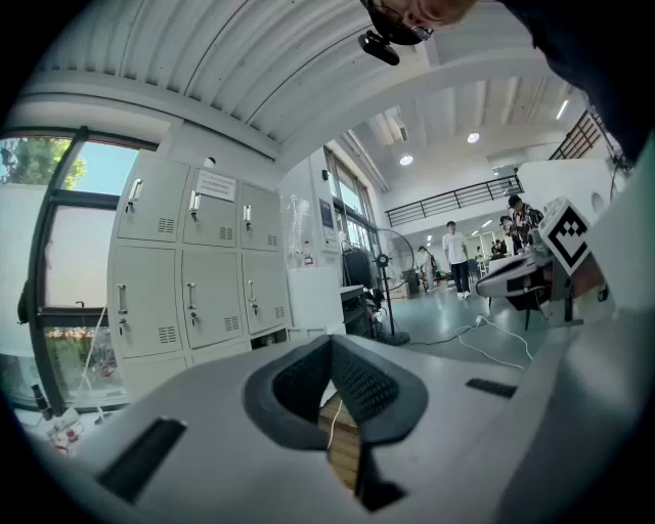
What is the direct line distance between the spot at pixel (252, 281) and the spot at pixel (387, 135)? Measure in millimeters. Approx. 5509 millimeters
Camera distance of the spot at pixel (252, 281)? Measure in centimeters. Approx. 76.2 centimeters
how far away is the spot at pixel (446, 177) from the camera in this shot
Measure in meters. Approx. 4.414 meters
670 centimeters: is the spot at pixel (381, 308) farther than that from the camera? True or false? False
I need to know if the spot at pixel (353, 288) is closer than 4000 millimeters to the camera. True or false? True
